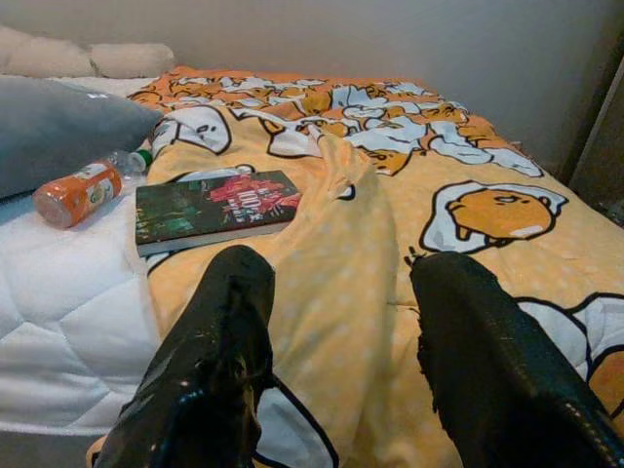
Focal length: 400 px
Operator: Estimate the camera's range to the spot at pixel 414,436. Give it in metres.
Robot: 0.369 metres
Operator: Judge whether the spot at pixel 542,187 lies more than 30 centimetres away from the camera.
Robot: yes
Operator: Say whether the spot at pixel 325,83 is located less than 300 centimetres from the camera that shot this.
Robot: yes
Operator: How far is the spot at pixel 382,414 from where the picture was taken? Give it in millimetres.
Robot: 360 millimetres
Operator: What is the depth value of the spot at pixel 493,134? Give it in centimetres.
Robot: 86.6 centimetres
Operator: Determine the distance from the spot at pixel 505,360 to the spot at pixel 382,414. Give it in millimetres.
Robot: 332 millimetres
